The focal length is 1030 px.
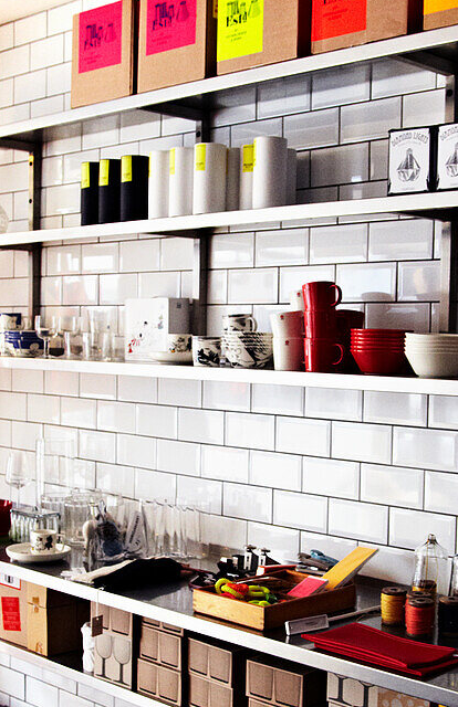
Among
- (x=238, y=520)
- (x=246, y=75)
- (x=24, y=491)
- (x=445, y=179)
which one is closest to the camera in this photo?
(x=445, y=179)

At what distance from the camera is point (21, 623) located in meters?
3.29

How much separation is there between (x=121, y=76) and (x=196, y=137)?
32 centimetres

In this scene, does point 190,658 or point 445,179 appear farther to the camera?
point 190,658

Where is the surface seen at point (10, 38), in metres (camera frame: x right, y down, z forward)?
(-0.86, -1.24, 4.27)

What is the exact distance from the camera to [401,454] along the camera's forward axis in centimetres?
273

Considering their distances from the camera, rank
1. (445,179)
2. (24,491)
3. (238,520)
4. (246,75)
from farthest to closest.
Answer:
(24,491)
(238,520)
(246,75)
(445,179)

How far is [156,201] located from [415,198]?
3.33 feet

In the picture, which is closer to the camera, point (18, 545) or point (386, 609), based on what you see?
point (386, 609)

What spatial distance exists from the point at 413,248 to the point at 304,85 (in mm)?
551

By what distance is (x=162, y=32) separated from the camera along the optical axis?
9.80 feet

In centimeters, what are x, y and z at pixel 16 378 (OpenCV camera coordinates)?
(-85, 10, 421)

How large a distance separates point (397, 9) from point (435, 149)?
34 cm

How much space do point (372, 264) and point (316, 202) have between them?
25 centimetres

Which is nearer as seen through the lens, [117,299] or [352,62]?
[352,62]

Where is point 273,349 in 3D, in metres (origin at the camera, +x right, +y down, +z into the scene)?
(0.12, -0.01, 2.68)

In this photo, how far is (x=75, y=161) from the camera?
12.9ft

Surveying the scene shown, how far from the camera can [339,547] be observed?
2869 millimetres

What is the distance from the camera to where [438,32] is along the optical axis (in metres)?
2.27

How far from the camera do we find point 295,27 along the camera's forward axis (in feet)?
8.55

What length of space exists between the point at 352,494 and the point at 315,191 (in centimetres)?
86

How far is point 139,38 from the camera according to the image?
309 centimetres

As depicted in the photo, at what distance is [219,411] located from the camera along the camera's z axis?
3.27 m
